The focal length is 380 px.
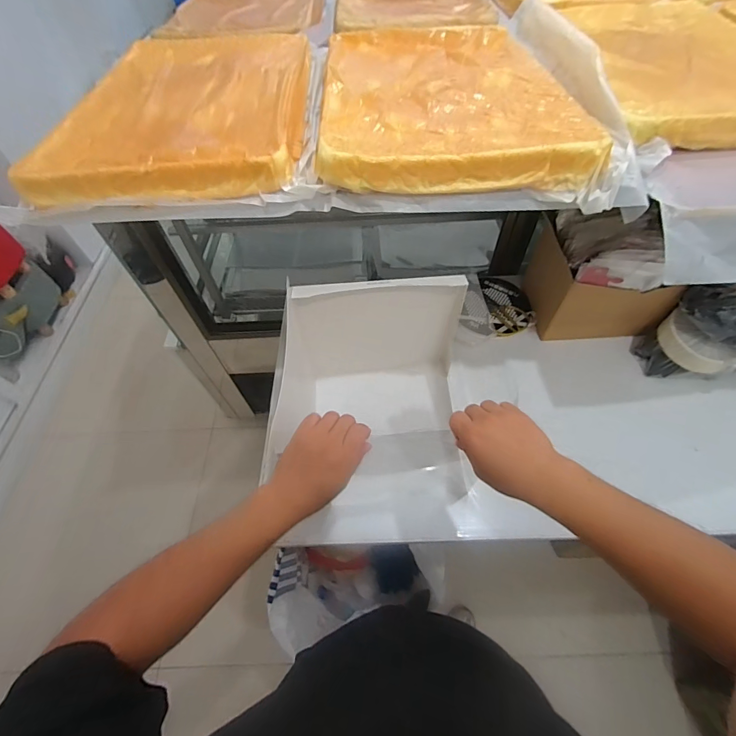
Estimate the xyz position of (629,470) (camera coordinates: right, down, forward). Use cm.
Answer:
(48.1, 18.7, 69.2)

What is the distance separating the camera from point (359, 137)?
1.659 feet

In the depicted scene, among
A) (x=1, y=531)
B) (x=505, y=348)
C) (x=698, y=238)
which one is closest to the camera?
(x=698, y=238)

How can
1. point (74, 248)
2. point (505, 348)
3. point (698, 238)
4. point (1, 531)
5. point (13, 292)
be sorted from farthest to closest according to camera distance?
point (74, 248) → point (13, 292) → point (1, 531) → point (505, 348) → point (698, 238)

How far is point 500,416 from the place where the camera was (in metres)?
0.39

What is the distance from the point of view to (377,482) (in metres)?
0.65

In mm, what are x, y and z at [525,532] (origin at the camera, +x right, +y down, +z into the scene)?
(255, 264, 611)

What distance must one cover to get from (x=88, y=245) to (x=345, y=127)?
1.89 meters

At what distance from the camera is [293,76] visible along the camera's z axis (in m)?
0.65

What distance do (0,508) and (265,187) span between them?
1497 mm

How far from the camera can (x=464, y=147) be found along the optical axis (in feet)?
1.57

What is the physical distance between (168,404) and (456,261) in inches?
49.02

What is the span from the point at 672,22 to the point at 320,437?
3.520ft

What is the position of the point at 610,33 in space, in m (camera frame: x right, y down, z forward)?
(0.474, -0.654, 0.725)

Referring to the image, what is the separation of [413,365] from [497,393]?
18.9 cm

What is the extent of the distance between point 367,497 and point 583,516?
385mm

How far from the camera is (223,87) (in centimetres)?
65.4

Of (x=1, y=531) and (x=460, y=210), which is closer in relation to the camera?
(x=460, y=210)

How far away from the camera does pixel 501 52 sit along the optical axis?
0.69 m

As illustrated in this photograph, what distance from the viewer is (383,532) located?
621mm

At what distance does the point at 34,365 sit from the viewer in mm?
1553

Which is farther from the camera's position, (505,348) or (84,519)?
(84,519)

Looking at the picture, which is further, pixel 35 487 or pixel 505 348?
pixel 35 487
